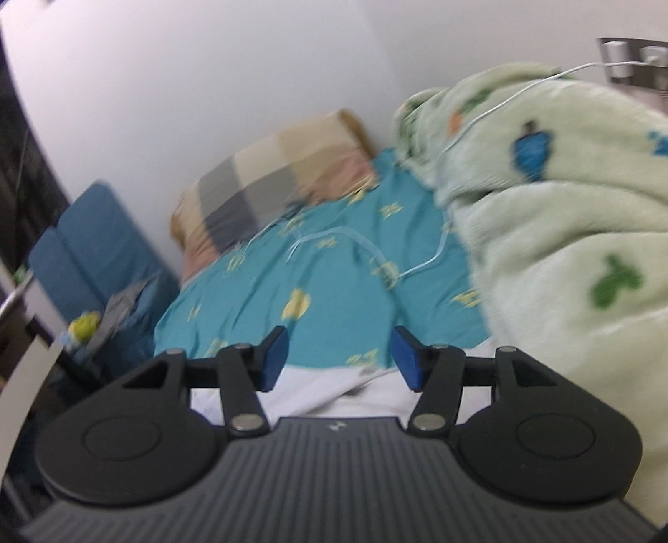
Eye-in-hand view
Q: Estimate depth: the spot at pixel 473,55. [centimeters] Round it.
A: 65 cm.
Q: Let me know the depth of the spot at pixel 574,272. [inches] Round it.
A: 7 in.
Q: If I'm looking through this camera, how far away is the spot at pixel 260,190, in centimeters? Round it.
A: 96 cm.
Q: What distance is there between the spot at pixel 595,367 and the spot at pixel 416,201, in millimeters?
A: 566 mm.
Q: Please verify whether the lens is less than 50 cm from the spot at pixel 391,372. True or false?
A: True.
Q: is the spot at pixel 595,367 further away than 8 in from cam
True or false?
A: False.
